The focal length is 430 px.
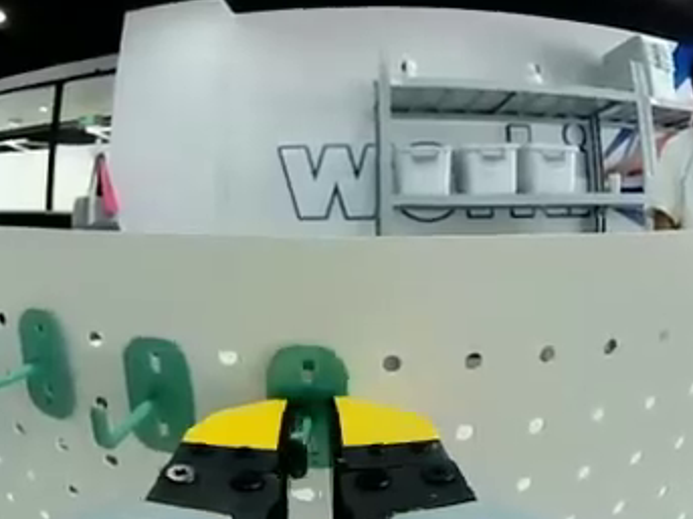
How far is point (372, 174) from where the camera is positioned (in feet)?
8.25

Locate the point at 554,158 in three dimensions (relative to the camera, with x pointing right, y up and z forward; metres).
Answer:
(1.043, 0.466, 1.905)

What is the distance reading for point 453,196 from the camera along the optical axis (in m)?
1.97

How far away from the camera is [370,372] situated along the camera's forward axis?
0.13m

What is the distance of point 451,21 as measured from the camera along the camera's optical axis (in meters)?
2.45

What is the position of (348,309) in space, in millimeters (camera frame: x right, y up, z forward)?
(1, -15, 127)

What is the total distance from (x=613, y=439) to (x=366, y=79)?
262.2 cm

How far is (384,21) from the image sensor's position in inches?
96.48

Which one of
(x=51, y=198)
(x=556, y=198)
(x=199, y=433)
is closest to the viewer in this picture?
(x=199, y=433)

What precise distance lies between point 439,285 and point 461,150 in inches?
79.10

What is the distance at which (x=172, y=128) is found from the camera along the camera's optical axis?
2315 mm

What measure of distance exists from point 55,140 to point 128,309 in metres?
3.91

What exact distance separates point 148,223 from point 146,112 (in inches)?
27.22

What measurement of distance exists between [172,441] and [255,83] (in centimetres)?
266.0

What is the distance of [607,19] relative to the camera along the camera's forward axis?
2.47 meters

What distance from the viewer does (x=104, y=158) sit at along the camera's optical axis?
83.72 inches

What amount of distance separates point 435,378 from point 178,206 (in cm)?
245.9

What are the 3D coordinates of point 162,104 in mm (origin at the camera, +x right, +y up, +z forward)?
(-1114, 928, 2300)

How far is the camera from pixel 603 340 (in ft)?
0.42

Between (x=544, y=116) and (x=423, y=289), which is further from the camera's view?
(x=544, y=116)

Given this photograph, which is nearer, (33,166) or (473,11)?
(473,11)

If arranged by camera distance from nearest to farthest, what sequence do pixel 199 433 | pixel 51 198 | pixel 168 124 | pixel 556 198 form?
pixel 199 433 → pixel 556 198 → pixel 168 124 → pixel 51 198
